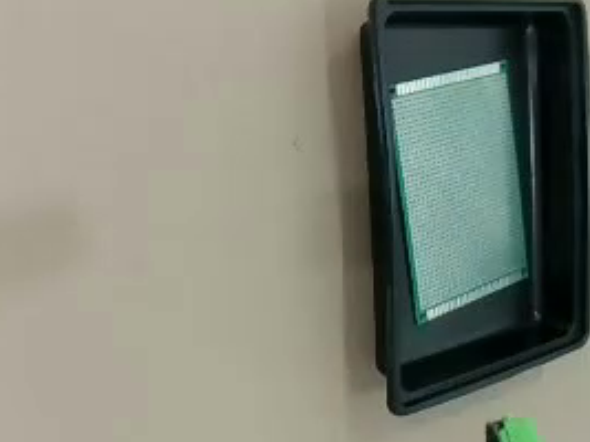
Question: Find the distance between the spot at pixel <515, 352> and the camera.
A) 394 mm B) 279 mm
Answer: A

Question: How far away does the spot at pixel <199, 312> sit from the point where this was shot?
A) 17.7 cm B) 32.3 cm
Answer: B

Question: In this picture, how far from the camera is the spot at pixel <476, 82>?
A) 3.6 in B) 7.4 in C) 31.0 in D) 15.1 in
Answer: D

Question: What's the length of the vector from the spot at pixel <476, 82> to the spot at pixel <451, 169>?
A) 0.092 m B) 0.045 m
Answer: B

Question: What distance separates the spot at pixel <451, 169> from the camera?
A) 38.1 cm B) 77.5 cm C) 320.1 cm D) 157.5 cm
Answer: A

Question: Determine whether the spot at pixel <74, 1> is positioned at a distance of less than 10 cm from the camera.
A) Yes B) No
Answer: B

